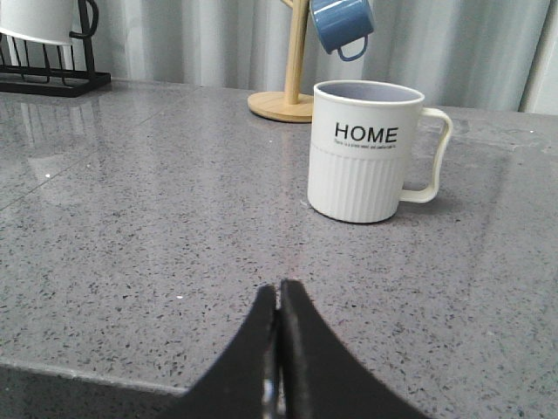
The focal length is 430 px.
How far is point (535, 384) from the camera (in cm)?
20.4
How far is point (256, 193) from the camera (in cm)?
37.5
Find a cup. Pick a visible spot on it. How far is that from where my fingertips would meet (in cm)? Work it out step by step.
Where the fingertips would meet: pixel (287, 317), depth ≈ 11.7 cm
Cup: pixel (367, 152), depth ≈ 30.7 cm
Forward = object depth − fingertip depth = 30.7 − 11.7 = 19.0 cm
Right of the fingertips ≈ 6.2 cm
Down from the fingertips ≈ -6.6 cm
Distance = √(forward² + right² + down²) = √(19.0² + 6.2² + (-6.6)²) = 21.0 cm
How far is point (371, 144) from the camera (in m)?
0.30
